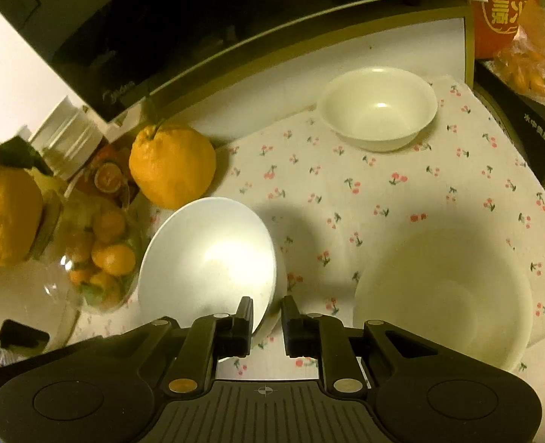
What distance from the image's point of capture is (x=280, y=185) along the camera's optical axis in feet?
0.933

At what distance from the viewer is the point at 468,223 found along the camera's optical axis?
190 millimetres

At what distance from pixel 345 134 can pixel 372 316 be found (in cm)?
15.3

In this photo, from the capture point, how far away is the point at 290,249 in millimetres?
244

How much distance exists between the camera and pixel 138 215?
345mm

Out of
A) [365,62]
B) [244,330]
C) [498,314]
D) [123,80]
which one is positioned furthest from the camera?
[365,62]

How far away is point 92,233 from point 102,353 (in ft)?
0.827

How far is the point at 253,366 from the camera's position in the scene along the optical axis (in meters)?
0.203

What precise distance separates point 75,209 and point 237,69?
0.786 ft

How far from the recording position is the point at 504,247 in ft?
0.546

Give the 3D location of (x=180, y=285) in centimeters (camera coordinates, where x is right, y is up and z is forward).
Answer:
(-6.6, -4.5, 19.0)

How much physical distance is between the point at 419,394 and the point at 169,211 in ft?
1.066

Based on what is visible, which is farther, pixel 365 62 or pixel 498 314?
pixel 365 62

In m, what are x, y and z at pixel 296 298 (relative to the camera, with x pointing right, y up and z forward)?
(0.019, -0.062, 0.219)

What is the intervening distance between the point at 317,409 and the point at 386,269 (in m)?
0.140

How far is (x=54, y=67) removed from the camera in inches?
7.33

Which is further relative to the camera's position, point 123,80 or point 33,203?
point 123,80

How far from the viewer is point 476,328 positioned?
15.1 centimetres

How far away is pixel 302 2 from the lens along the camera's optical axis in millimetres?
194

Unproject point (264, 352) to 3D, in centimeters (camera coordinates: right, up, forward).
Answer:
(-0.6, -10.3, 20.6)

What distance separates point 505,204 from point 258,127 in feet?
0.990

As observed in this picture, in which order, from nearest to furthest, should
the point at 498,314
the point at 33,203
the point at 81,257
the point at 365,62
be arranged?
the point at 498,314 → the point at 33,203 → the point at 81,257 → the point at 365,62

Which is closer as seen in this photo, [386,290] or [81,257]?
[386,290]
